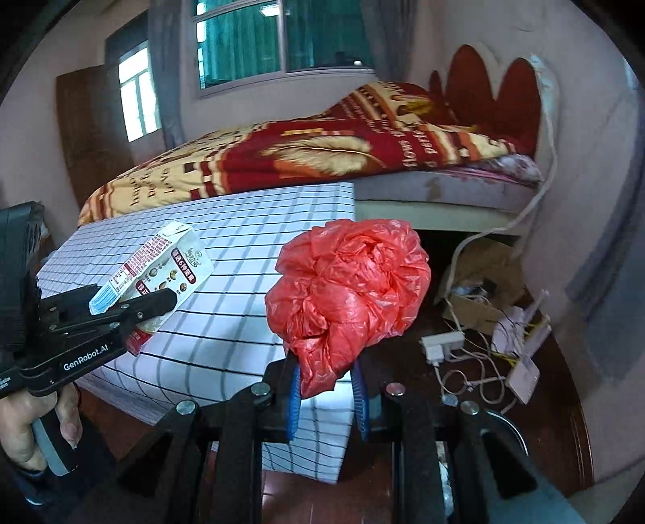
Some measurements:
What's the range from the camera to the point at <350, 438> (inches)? 20.6 in.
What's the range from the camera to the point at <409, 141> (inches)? 23.4 in.
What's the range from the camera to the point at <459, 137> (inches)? 23.1 in.
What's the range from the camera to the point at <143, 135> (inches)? 74.5 in.
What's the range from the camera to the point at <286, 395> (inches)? 3.0 in.
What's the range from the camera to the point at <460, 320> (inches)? 28.7 in.
